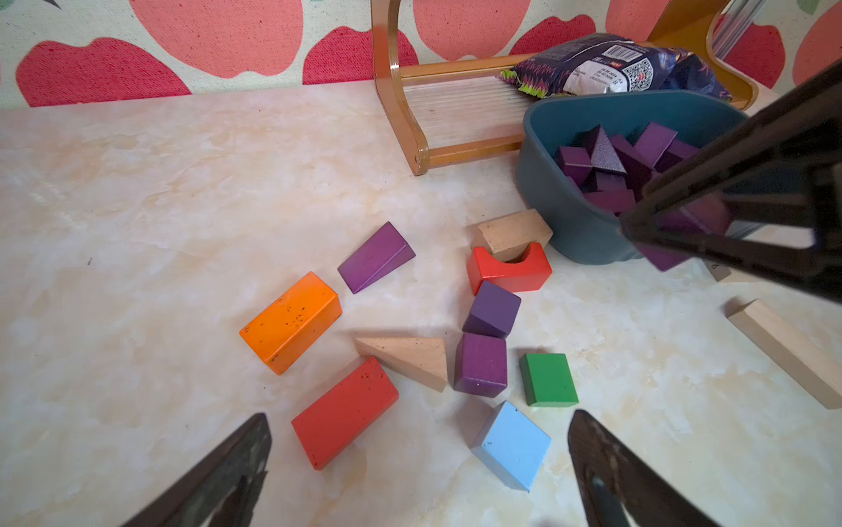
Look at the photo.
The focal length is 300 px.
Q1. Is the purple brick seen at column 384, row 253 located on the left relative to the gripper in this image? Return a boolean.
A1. True

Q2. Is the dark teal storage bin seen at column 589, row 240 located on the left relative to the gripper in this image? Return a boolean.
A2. False

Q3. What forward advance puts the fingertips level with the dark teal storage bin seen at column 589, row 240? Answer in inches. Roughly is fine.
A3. The dark teal storage bin seen at column 589, row 240: 6 inches.

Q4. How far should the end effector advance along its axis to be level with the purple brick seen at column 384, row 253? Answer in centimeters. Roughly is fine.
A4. That'd be 16 centimeters.

